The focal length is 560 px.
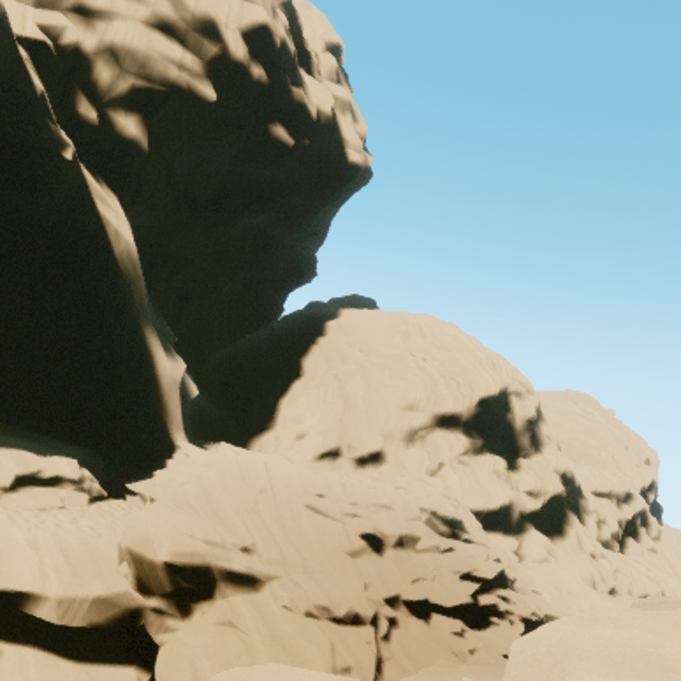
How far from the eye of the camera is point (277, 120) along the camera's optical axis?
31656mm

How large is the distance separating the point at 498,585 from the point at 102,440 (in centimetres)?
1445

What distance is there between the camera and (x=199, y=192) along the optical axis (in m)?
29.7

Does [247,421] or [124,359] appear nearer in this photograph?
[124,359]

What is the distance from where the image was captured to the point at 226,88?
27.5 metres

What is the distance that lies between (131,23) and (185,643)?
2352 centimetres

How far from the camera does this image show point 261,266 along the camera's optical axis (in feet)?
121

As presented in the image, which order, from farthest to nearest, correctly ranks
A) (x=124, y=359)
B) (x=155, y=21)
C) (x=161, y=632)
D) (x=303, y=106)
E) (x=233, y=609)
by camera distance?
(x=303, y=106) → (x=155, y=21) → (x=124, y=359) → (x=233, y=609) → (x=161, y=632)

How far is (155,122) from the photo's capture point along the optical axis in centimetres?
2507

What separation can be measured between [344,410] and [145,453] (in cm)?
1011

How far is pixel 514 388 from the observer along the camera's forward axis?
3465 centimetres

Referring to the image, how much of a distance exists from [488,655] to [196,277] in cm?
2212

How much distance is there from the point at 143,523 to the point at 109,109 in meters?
17.0

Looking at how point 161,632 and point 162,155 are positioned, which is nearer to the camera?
point 161,632

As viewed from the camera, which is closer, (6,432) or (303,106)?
(6,432)

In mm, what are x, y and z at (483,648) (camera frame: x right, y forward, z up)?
(4425, 17957, -9644)

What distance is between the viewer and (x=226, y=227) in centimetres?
3192

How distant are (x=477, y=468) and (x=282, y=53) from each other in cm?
2628

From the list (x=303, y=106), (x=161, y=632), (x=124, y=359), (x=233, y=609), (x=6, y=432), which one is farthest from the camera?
(x=303, y=106)

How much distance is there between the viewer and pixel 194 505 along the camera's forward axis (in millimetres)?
14238

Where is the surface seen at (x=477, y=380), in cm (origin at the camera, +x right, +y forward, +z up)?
(711, 2984, -209)

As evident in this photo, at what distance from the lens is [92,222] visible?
19.6m

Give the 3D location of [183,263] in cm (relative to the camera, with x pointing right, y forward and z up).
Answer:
(-817, 2881, 404)
